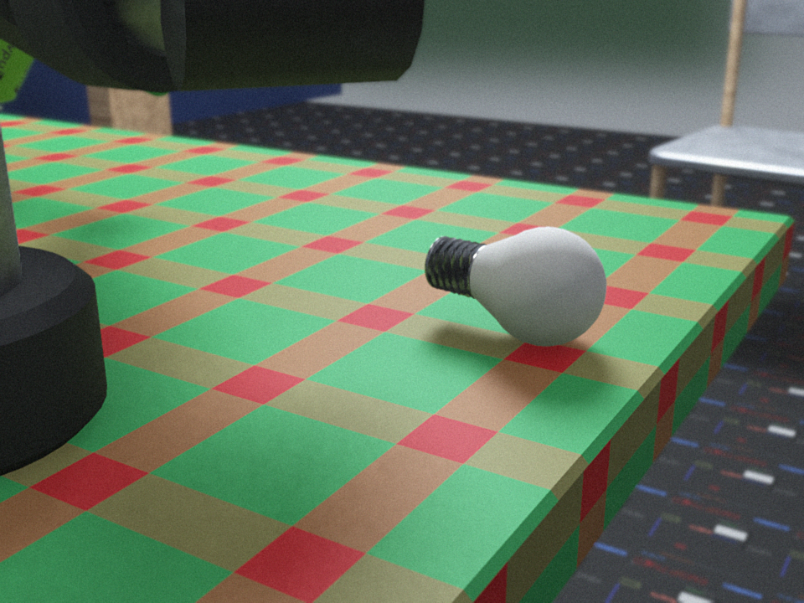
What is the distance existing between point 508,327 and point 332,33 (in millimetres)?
92

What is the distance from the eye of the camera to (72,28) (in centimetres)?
29.9

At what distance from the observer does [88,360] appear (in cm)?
22.1

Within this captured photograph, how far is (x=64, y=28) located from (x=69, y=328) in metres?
0.13

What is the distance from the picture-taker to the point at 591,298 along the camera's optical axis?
10.20 inches

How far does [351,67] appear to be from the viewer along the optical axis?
0.847 ft

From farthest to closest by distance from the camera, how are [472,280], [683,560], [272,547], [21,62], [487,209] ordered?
1. [683,560]
2. [21,62]
3. [487,209]
4. [472,280]
5. [272,547]

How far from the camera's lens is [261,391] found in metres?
0.25

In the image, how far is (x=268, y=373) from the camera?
0.845 feet

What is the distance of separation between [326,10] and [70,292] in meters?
0.09

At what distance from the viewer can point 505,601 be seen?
185 mm

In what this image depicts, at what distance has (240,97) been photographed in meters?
5.34

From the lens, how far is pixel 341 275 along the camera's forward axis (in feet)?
1.10

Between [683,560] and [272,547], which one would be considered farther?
[683,560]

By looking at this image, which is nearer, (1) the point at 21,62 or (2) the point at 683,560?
(1) the point at 21,62

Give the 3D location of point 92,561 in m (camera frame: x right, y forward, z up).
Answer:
(-0.058, 0.178, -0.049)

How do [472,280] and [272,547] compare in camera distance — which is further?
[472,280]

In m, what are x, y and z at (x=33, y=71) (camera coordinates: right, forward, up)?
(-1.668, 4.316, 1.040)

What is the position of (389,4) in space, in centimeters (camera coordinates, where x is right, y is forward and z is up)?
(-0.3, 24.6, 7.7)

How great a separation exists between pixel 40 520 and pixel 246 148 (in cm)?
38.0

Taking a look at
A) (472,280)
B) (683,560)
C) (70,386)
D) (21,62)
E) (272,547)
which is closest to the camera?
(272,547)

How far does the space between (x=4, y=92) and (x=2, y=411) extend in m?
0.31

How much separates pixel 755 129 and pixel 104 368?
2.23 meters
